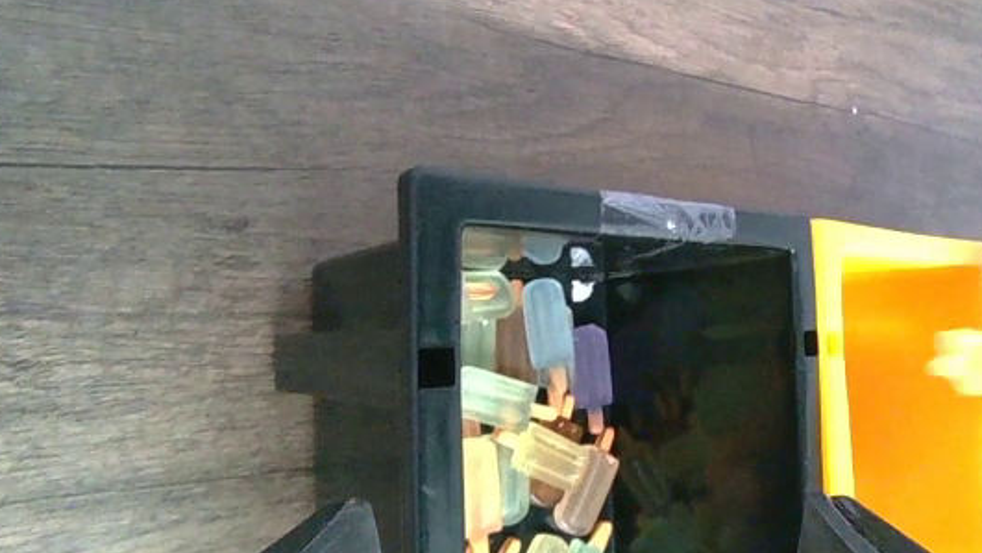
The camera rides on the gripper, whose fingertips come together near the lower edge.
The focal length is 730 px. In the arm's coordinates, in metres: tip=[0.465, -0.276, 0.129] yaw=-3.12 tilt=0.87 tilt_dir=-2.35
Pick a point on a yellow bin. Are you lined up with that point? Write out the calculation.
Yellow bin: at (914, 448)
Spot straight below the gripper: (447, 504)
Offset right in the image: about 0.203 m
Offset up in the image: about -0.006 m (measured in the arm's xy plane; from this camera angle, the point appears above the landing spot)
Image right, in the arm's axes = (cos(yaw), sin(yaw)) = (cos(-3.12), sin(-3.12)) = (-1.000, -0.022)
Image up, in the arm's axes = (-sin(yaw), cos(yaw)) = (0.022, -1.000)
Move = offset right * image right + offset up * image up = 0.203 * (-1.000, -0.022) + (-0.006) * (0.022, -1.000) = (-0.203, 0.002) m
New position = tip + move = (0.465, -0.276) + (-0.203, 0.002) = (0.262, -0.274) m
Length of the move = sqrt((-0.203)^2 + 0.002^2) = 0.203 m
Lined up (within 0.02 m)? 0.203 >= 0.02, so no
